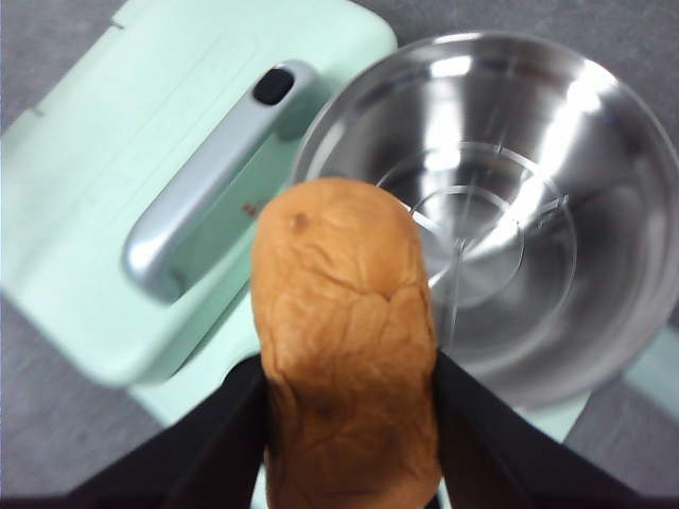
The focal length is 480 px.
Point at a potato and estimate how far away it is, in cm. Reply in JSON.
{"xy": [346, 329], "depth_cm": 10.5}
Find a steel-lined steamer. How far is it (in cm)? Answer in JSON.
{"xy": [499, 212], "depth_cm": 24.6}
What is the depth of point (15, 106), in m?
0.409
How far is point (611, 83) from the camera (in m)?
0.192
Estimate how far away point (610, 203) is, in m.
0.208
